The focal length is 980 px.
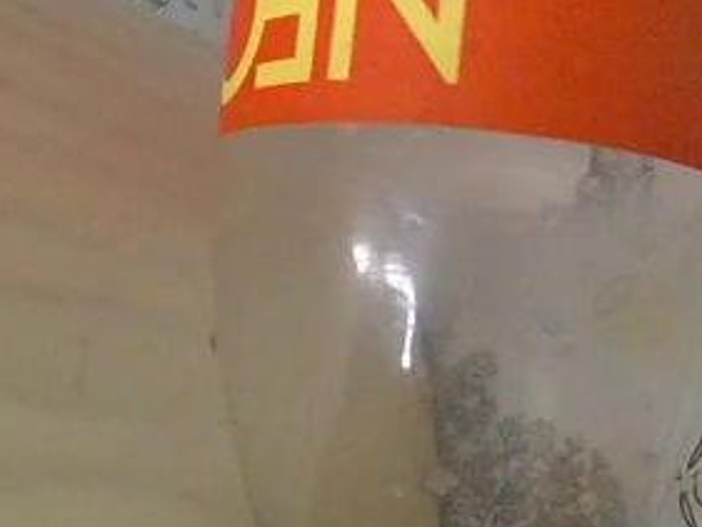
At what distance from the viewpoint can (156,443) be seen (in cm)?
11.8

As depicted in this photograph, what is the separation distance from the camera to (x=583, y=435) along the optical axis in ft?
0.266

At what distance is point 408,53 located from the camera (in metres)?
0.076

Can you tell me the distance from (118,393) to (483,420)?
0.172 ft

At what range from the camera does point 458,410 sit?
7.8 centimetres

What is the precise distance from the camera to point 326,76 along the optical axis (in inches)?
3.13

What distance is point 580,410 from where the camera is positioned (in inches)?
3.18

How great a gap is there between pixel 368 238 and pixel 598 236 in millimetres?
19

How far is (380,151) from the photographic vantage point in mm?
77

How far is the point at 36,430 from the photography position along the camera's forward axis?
10.9 centimetres

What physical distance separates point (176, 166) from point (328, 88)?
2.14 inches

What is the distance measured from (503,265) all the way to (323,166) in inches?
0.65

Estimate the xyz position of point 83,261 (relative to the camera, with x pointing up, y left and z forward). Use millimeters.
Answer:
(0, 30, 116)

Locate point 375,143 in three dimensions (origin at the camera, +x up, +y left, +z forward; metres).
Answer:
(0.009, -0.002, 0.078)

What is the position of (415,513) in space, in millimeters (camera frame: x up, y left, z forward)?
(-20, -5, 79)

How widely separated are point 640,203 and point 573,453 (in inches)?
0.86

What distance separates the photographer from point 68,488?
111 mm
